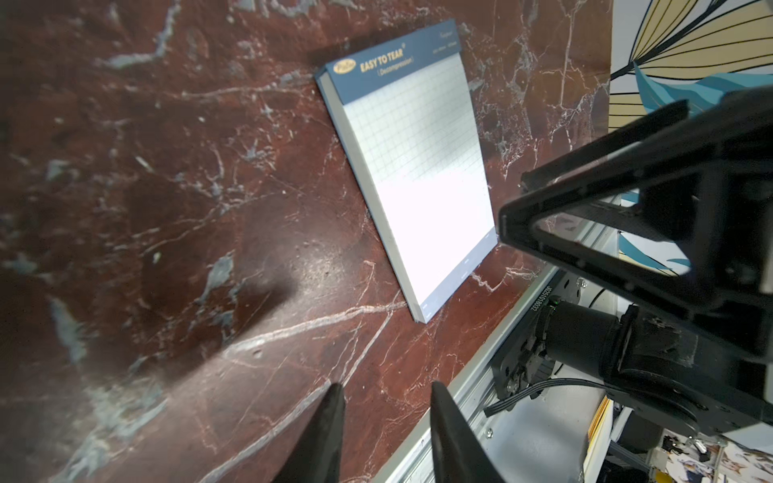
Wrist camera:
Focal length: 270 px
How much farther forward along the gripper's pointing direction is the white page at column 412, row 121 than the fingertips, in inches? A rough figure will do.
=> around 4in
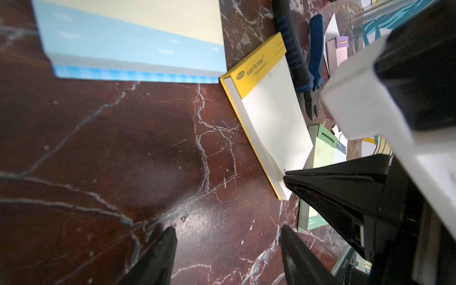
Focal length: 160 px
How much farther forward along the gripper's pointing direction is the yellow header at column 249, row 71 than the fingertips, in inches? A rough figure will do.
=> around 3in
